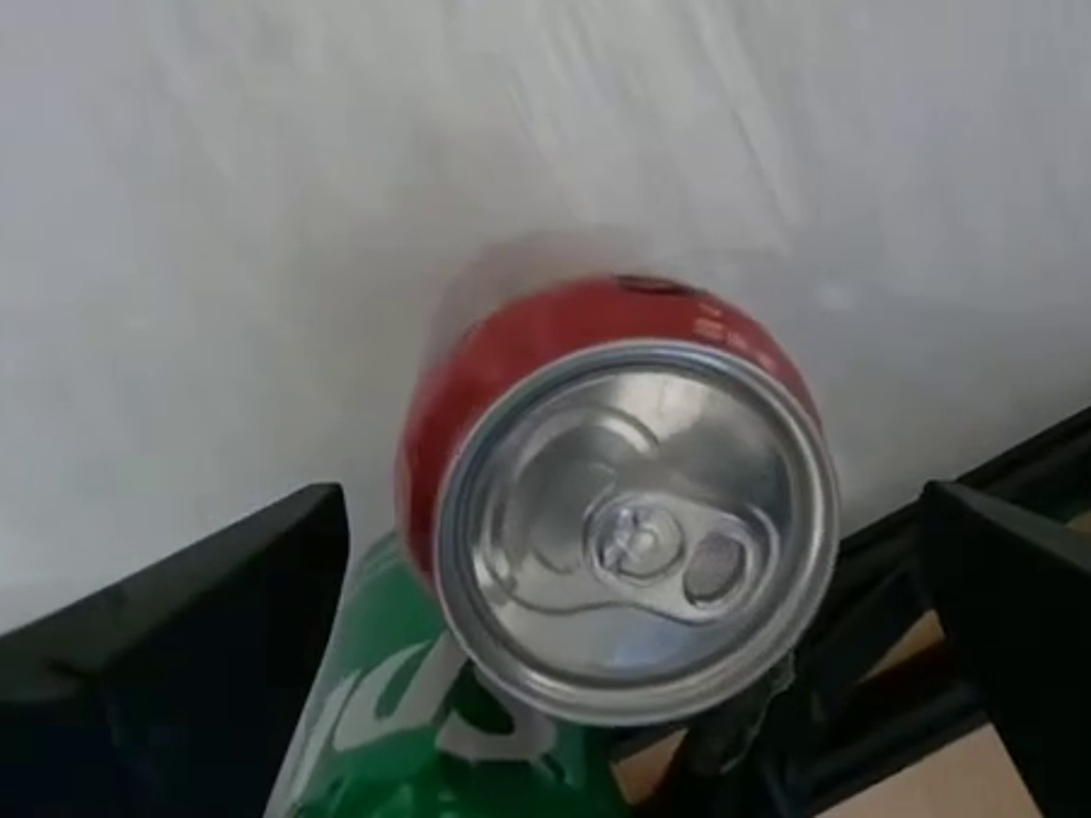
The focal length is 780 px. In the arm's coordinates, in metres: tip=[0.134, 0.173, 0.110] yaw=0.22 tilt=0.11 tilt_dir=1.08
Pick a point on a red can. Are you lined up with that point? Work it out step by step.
Red can: at (635, 533)
Going straight down, the gripper lands at: (641, 518)
Gap right in the picture ≈ -0.002 m
Gap up in the picture ≈ 0.002 m
Picture right, in the arm's axes = (cos(yaw), sin(yaw)) = (cos(0.22), sin(0.22)) = (0.976, 0.218)
Picture up, in the arm's axes = (-sin(yaw), cos(yaw)) = (-0.218, 0.976)
Move = gap right × picture right + gap up × picture up = -0.002 × (0.976, 0.218) + 0.002 × (-0.218, 0.976) = (-0.002, 0.002) m
Target = tip + move = (0.134, 0.173) + (-0.002, 0.002) = (0.132, 0.175) m
Length of the move = √((-0.002)² + 0.002²) = 0.003 m
Lined up (within 0.02 m)? 0.003 < 0.02, so yes
